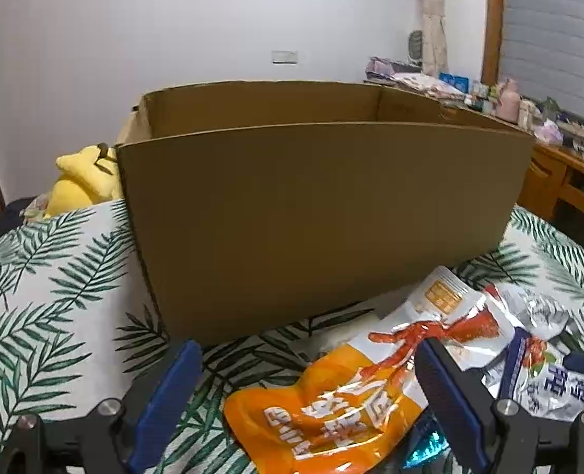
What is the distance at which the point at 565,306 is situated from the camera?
0.206 meters

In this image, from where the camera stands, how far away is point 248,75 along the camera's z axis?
1.822m

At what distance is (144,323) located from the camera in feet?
0.631

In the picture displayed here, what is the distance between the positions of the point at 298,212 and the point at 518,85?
2.038m

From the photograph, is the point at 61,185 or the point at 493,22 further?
the point at 493,22

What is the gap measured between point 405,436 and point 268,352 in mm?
91

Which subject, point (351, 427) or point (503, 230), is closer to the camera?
point (351, 427)

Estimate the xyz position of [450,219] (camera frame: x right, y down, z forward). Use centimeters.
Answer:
(11.3, -1.4, 21.0)

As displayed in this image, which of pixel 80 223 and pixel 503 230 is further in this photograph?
pixel 80 223

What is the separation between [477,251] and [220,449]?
259mm

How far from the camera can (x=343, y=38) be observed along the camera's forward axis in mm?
1894

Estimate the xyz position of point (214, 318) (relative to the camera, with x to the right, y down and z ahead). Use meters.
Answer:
(-0.042, 0.044, 0.168)

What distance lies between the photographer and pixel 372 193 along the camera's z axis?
16.4 centimetres

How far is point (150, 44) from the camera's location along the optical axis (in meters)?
1.475

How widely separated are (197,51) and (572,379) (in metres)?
2.042

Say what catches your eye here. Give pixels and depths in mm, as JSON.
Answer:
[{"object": "tall open brown cardboard box", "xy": [312, 217], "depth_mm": 156}]

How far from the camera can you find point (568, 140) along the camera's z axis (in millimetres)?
1125

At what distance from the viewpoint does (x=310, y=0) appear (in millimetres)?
1670
